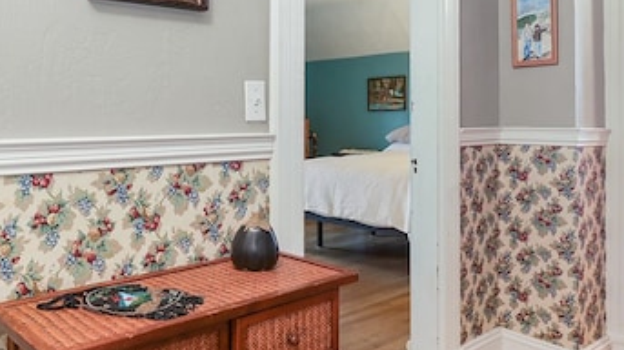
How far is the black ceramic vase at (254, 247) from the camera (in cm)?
160.6
